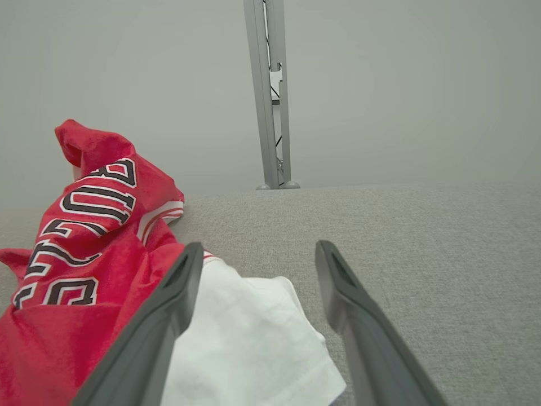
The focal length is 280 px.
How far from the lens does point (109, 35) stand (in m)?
0.538

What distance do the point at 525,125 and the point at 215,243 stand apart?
673mm

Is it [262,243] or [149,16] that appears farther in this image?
[149,16]

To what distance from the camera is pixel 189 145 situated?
0.649 m

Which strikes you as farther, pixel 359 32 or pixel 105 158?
pixel 359 32

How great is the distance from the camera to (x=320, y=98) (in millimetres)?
588

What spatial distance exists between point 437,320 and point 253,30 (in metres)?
0.550

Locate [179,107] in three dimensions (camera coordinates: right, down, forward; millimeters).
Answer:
(-202, -210, 606)

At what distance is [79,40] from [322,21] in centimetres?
49.1

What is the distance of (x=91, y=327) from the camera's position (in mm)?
157

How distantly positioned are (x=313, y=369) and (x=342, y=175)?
571 mm

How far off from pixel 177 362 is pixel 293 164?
56.6cm

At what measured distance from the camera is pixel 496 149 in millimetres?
608

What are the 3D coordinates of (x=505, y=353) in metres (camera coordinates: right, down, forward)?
(0.141, 0.090, 0.170)

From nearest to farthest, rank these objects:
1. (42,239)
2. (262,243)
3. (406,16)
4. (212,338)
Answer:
(212,338) → (42,239) → (262,243) → (406,16)

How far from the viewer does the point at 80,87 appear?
0.590m

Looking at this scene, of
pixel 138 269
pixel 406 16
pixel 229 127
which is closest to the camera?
pixel 138 269

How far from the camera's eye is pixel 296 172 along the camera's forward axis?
0.680 meters

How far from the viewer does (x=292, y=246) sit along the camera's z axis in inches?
10.70

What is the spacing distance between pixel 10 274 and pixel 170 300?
0.308 m

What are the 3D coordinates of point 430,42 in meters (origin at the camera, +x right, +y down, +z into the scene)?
(0.294, -0.295, 0.520)

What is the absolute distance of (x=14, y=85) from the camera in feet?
1.940

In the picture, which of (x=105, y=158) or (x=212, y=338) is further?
(x=105, y=158)
